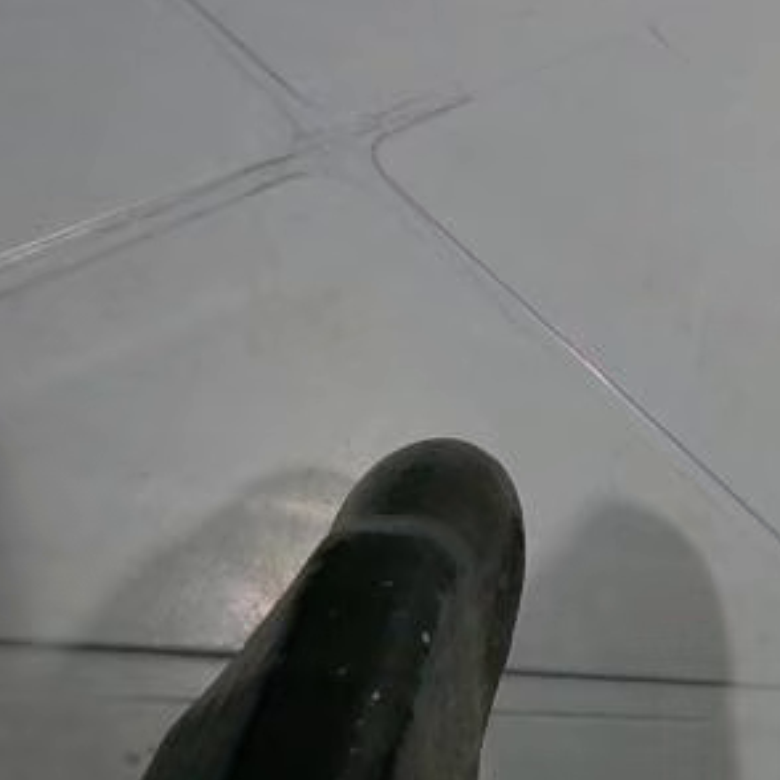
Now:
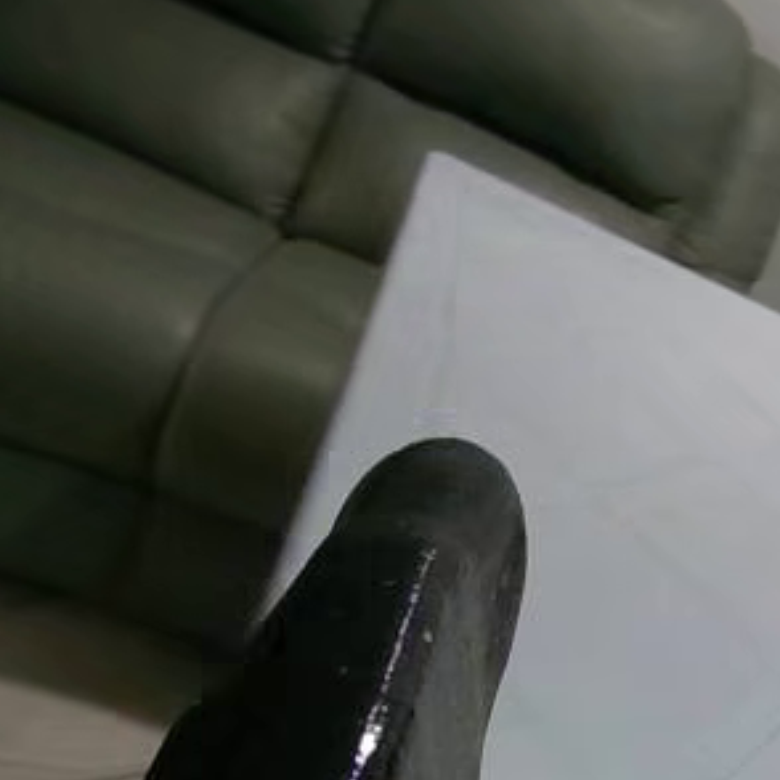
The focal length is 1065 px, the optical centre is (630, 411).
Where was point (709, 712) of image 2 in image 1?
[475, 27]
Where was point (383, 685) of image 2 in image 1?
on the gripper
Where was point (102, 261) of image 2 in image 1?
out of view
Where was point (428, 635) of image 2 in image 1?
on the gripper
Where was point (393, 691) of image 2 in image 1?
on the gripper
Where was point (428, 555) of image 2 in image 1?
on the gripper
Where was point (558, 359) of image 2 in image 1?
out of view
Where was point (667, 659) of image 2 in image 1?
out of view
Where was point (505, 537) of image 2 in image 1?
on the gripper
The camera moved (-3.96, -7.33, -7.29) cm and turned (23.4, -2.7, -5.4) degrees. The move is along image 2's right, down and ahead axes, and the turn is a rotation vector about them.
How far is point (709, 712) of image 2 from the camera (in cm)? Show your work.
Match in image 1: (475, 27)
Lens distortion: small
Corrected for the turn = (475, 27) rotated by (-23.4, 2.7, 5.4) degrees = (549, 468)
Shift in y = 468 - 712 = -244 px
Pixels from centre = 468 - 411 = 57 px
Depth = (focal length * move down - pixels from centre * move ahead) / shift = (1065 * (-7.33) - 57 * (-7.29)) / (-244) = (-7806.45 - (-415.53)) / (-244) = -7390.92 / (-244) = 30.3 cm
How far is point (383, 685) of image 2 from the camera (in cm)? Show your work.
Match in image 1: it moves with the camera, so can't triangulate
Estimated depth ~ 6.3 cm
